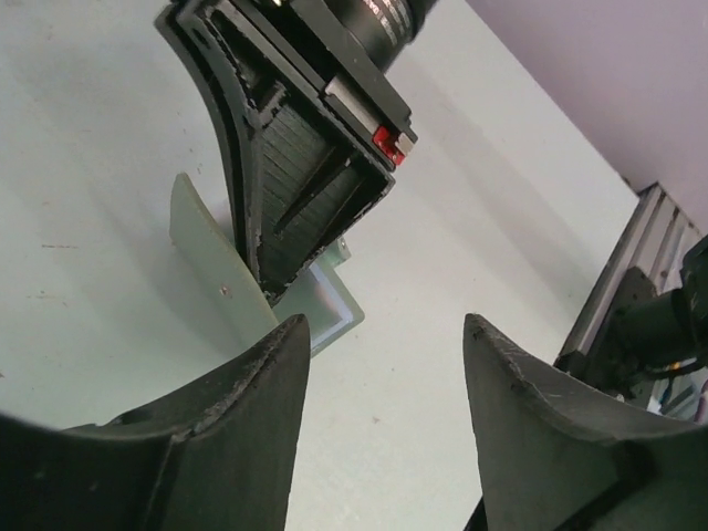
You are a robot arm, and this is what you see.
In terms of depth, which comes first from the camera: the surface at (212, 330) or the surface at (483, 208)?
Answer:
surface at (212, 330)
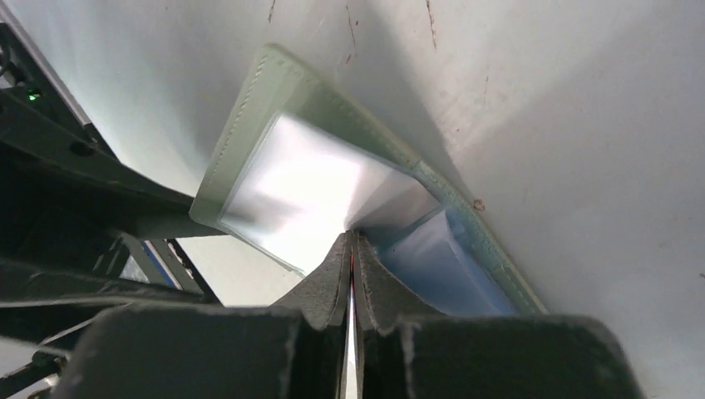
In terms of depth, which comes first from the camera: the surface at (394, 267) or the surface at (482, 174)?
Answer:
surface at (482, 174)
